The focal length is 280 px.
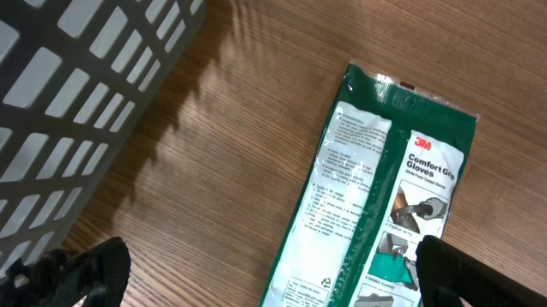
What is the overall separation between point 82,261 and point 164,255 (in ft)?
0.626

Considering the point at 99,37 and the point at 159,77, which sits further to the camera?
the point at 159,77

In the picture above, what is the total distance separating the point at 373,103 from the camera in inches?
10.12

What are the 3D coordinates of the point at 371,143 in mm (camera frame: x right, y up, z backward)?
(86, 9, -245)

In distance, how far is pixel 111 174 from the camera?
252 mm

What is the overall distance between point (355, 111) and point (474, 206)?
0.477 feet

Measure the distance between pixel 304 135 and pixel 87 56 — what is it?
176 millimetres

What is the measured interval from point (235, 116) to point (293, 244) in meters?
0.126

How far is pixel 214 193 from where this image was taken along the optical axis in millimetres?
253

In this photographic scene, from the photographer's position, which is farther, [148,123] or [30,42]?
[148,123]

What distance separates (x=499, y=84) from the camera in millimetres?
273

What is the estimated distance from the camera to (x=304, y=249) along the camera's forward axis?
0.232 m

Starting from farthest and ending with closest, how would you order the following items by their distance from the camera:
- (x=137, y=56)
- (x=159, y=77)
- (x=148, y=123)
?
(x=148, y=123) → (x=159, y=77) → (x=137, y=56)

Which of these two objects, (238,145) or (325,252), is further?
(238,145)

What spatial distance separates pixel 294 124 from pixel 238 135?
0.053 metres

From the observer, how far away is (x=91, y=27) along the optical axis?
128 mm

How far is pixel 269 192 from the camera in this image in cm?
25.4

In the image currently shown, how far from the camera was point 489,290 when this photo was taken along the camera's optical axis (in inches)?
2.40

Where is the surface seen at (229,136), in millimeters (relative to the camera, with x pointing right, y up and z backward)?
(-40, 15, -258)

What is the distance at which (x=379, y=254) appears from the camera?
0.235m

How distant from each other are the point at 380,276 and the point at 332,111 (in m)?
0.148

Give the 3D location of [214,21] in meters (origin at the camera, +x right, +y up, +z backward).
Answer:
(-0.057, 0.128, -0.269)

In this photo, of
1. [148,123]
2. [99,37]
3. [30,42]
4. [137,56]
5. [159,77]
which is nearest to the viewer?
[30,42]
